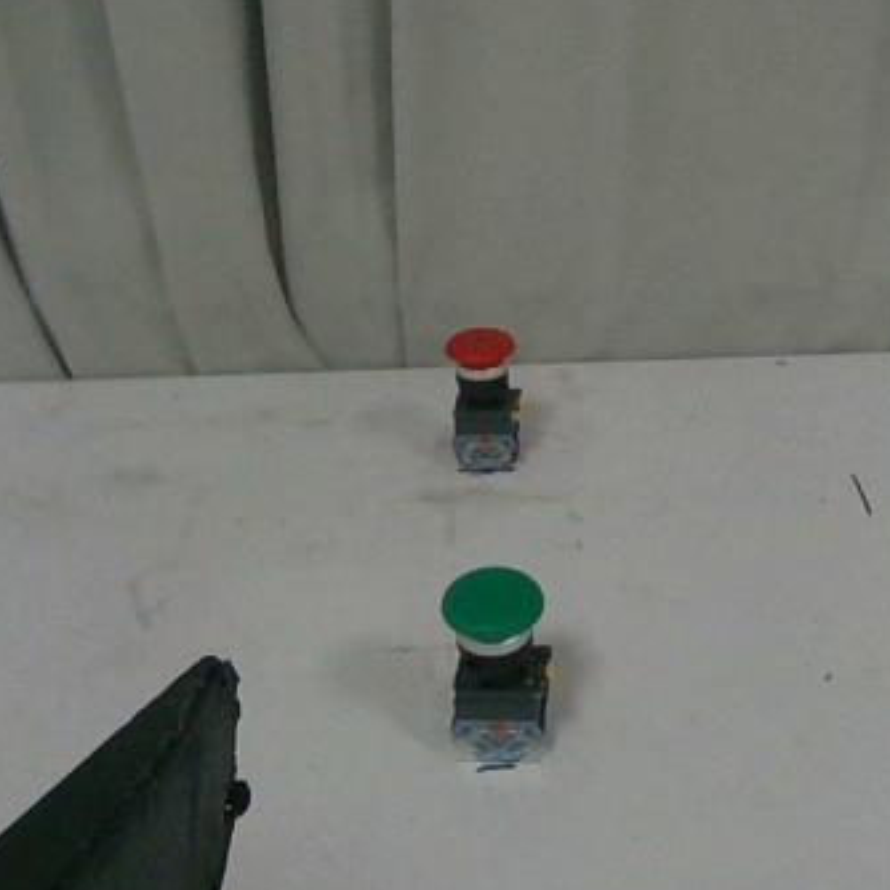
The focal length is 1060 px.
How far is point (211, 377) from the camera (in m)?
0.717
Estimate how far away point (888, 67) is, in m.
0.590
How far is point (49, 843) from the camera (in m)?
0.075
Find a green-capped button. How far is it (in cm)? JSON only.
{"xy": [491, 603], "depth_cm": 39.3}
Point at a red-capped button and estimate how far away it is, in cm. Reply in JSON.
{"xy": [483, 345], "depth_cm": 58.1}
